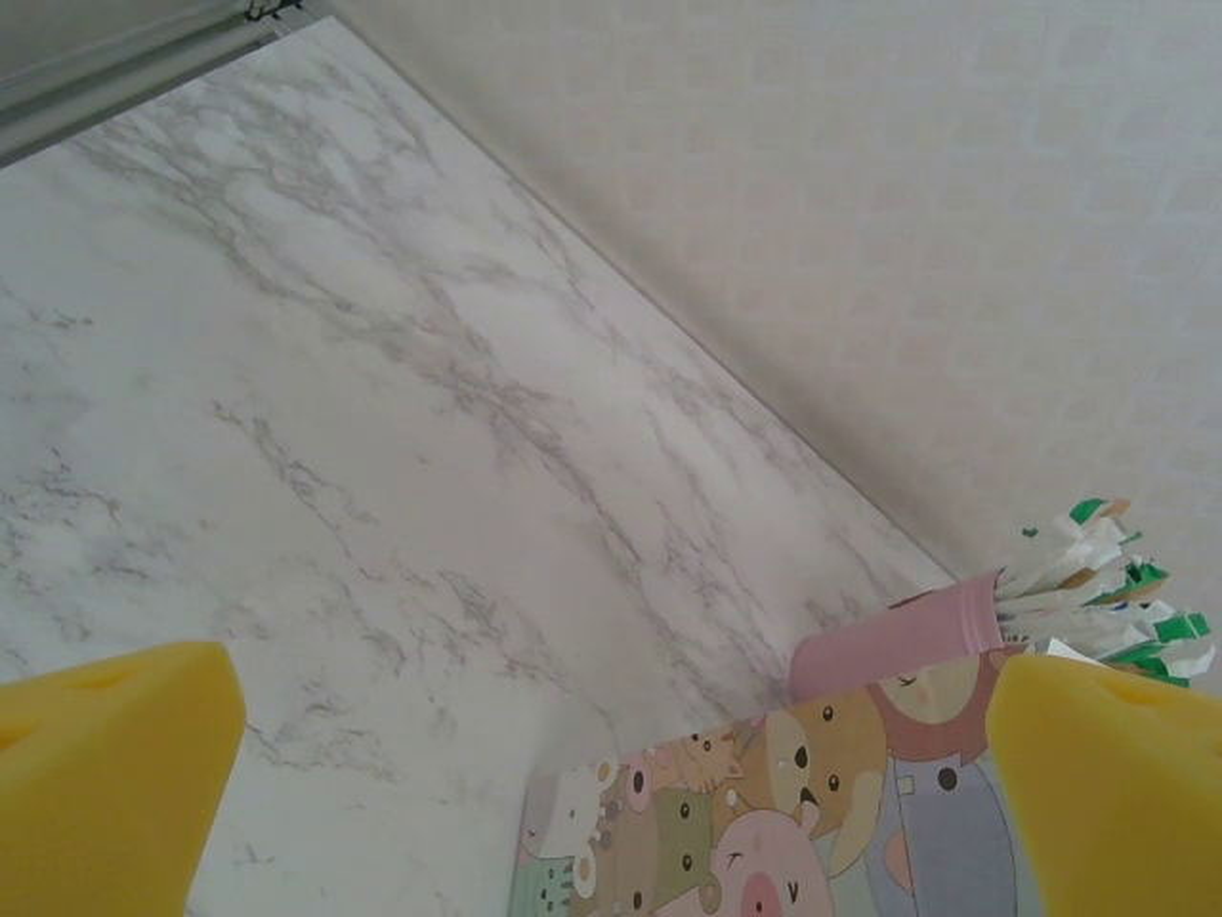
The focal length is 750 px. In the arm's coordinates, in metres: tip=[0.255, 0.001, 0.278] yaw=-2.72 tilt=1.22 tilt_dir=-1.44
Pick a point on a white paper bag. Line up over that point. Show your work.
White paper bag: at (1089, 593)
Going straight down, the gripper lands at: (161, 866)
Gap right in the picture ~ 0.371 m
Gap up in the picture ~ 0.144 m
Picture right, in the arm's axes = (cos(yaw), sin(yaw)) = (cos(-2.72), sin(-2.72)) = (-0.912, -0.409)
Picture up, in the arm's axes = (-sin(yaw), cos(yaw)) = (0.409, -0.912)
Move = gap right * picture right + gap up * picture up = 0.371 * (-0.912, -0.409) + 0.144 * (0.409, -0.912) = (-0.279, -0.283) m
Target = tip + move = (0.255, 0.001) + (-0.279, -0.283) = (-0.024, -0.282) m
Distance to move = sqrt((-0.279)**2 + (-0.283)**2) = 0.397 m
Lined up already (within 0.02 m)? 0.397 >= 0.02, so no
